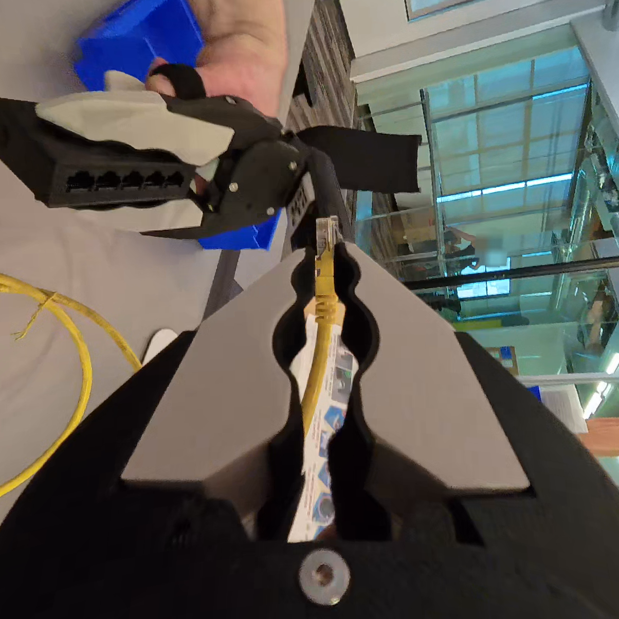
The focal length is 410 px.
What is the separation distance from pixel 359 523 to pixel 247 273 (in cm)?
53.8

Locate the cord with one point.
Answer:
(322, 359)

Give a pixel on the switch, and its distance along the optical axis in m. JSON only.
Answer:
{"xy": [111, 167], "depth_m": 0.201}

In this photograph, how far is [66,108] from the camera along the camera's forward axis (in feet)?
0.618

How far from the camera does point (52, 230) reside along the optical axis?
38.9 cm

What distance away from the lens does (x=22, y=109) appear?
0.621ft

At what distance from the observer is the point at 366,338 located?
0.098 m

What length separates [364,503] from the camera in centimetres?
23.8

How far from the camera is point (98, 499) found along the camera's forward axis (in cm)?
6.4

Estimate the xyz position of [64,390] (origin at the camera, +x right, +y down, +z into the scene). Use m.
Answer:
(-0.223, 0.072, 0.389)

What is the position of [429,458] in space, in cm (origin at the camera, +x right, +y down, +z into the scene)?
(2.0, 2.4, 6.8)

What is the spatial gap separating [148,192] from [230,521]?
210 millimetres

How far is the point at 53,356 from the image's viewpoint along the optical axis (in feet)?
1.248

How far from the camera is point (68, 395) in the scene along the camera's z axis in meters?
0.392
